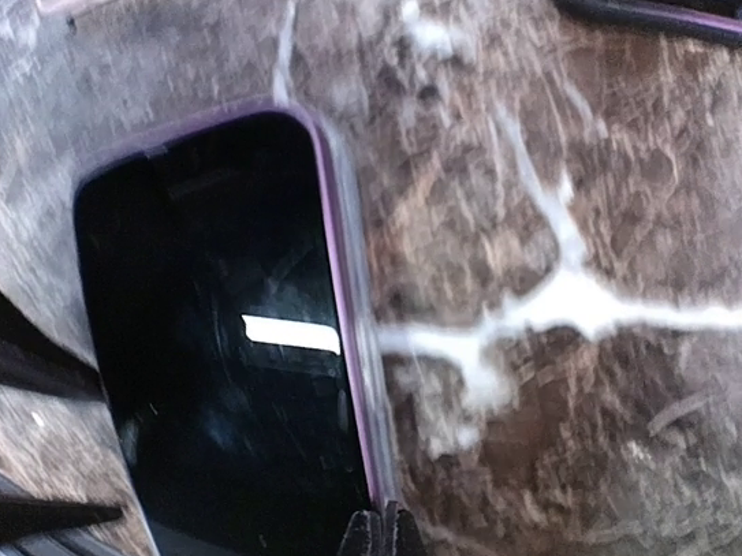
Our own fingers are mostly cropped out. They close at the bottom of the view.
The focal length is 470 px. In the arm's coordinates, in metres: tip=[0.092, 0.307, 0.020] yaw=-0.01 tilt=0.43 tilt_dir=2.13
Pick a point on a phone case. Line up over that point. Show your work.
Phone case: pixel (603, 8)
Spot straight below the gripper: (393, 504)
Gap right in the image ≈ 0.047 m
Gap up in the image ≈ 0.110 m
Image right, in the arm's axes = (cos(yaw), sin(yaw)) = (cos(-0.01), sin(-0.01)) = (1.000, -0.010)
Image up, in the arm's axes = (-sin(yaw), cos(yaw)) = (0.010, 1.000)
Move = gap right * image right + gap up * image up = 0.047 * (1.000, -0.010) + 0.110 * (0.010, 1.000) = (0.048, 0.110) m
Goal = tip + move = (0.092, 0.307) + (0.048, 0.110) = (0.140, 0.417) m
Distance to move = sqrt(0.048^2 + 0.110^2) = 0.120 m
Lined up before moving (within 0.02 m)? 0.120 >= 0.02, so no
